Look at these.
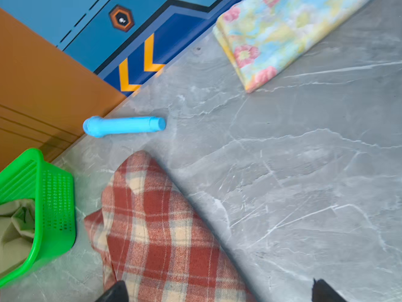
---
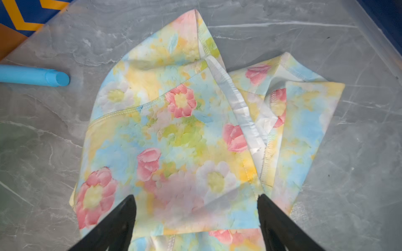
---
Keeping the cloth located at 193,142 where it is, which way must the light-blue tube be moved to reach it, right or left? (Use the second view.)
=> right
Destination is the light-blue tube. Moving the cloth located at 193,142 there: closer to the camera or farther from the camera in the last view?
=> farther
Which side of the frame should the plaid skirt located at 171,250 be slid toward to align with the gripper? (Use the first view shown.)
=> right
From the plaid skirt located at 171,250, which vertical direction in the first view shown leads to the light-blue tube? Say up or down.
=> up
